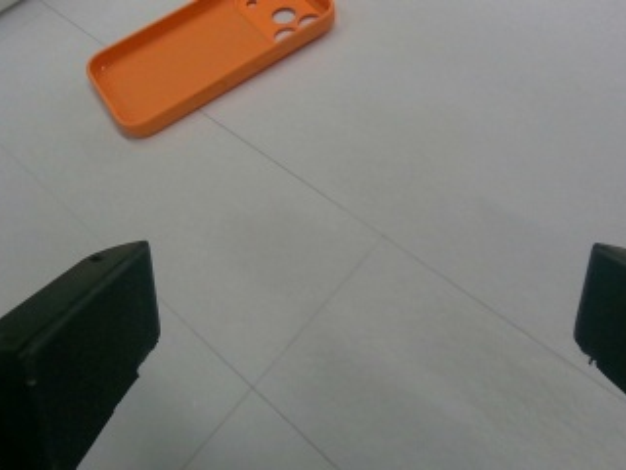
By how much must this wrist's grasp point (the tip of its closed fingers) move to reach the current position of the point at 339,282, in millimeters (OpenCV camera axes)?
(0, 16, 89)

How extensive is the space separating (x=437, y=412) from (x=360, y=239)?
0.084 meters

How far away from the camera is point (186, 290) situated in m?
0.208

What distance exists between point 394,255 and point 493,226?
0.052 metres

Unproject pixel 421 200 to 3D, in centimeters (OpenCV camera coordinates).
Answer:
(5.6, -1.7, 21.6)

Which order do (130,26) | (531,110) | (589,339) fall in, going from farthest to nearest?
(130,26) → (531,110) → (589,339)

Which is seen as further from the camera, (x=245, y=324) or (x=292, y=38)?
(x=292, y=38)

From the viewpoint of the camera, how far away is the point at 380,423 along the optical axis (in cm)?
17.3

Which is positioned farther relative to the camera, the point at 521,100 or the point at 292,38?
the point at 292,38

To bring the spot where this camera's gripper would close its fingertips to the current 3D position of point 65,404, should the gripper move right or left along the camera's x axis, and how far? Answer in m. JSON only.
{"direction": "left", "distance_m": 0.048}

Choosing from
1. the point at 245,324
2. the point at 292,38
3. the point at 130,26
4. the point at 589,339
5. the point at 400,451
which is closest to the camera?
the point at 589,339

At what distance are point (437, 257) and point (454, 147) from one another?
0.066 m

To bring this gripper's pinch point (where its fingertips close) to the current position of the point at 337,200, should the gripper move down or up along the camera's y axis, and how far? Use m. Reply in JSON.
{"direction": "up", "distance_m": 0.024}

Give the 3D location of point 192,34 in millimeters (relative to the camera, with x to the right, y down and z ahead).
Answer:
(-80, -134, 285)

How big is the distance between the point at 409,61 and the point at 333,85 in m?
0.050

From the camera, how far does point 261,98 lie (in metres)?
0.257

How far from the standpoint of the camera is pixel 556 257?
7.70 inches

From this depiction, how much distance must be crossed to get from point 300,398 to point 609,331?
12.8cm

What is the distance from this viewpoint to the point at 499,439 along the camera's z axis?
16.6 centimetres

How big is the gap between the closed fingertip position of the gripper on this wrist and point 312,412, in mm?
95

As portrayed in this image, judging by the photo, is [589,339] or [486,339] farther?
[486,339]

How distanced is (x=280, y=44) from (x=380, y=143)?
3.59 inches

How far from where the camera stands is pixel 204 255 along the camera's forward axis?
0.705 feet

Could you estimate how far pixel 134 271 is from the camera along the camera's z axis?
8.1cm

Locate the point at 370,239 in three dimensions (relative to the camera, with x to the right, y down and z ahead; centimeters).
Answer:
(2.9, 0.2, 20.9)

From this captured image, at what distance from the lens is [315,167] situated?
0.231 metres

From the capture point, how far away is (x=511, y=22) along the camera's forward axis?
0.872 ft
